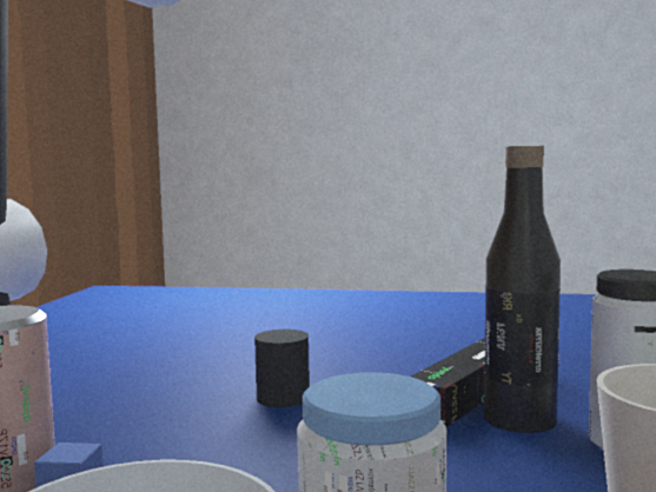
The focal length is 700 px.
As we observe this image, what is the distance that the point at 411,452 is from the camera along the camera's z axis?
1.141ft

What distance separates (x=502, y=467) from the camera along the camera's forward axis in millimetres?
508

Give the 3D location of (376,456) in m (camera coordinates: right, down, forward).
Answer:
(0.024, 0.103, 0.344)

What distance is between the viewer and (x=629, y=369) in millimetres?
395

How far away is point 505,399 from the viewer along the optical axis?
1.876 feet

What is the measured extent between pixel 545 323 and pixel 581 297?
1.889 ft

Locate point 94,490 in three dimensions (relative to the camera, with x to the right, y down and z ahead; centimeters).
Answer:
(-14.0, 14.7, 42.4)

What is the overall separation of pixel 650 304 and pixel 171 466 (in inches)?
13.59

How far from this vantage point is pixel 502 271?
56.1 centimetres

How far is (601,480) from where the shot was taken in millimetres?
485

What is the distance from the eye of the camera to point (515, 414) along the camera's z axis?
569 mm

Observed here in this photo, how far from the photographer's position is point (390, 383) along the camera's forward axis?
39.5 cm

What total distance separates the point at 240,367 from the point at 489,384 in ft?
0.94

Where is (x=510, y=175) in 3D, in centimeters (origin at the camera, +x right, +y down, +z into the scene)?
(14.7, -5.6, 56.5)

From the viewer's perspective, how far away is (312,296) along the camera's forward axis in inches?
44.78

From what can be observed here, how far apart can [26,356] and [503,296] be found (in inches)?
14.00

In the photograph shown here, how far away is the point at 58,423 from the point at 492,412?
1.219 ft
